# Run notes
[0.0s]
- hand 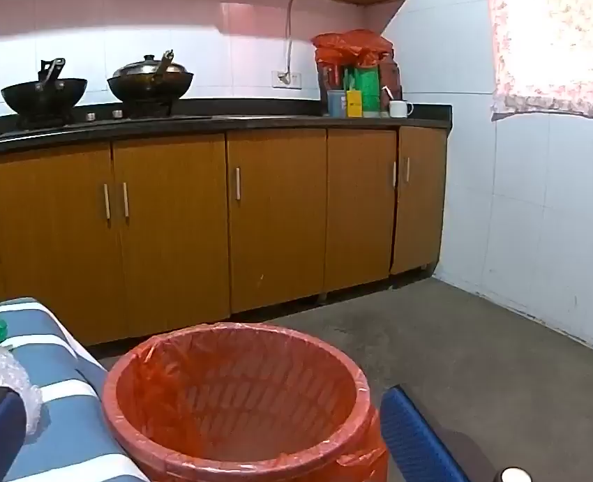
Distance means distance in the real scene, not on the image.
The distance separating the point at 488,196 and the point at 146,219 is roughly 5 feet.
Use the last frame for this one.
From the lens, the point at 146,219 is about 4 feet away.
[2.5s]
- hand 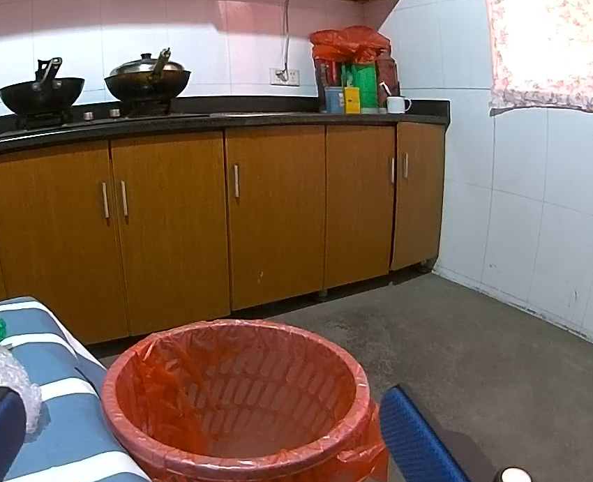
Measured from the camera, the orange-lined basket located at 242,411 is 2 feet away.
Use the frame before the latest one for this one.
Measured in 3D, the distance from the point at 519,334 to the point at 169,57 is 5 feet.
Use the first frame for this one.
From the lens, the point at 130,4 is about 5 feet away.
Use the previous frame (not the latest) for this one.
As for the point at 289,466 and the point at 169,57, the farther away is the point at 169,57.
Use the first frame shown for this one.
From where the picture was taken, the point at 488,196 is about 6 feet away.
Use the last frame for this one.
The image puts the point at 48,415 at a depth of 1 foot.
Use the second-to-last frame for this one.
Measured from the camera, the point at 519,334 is 5 feet away.
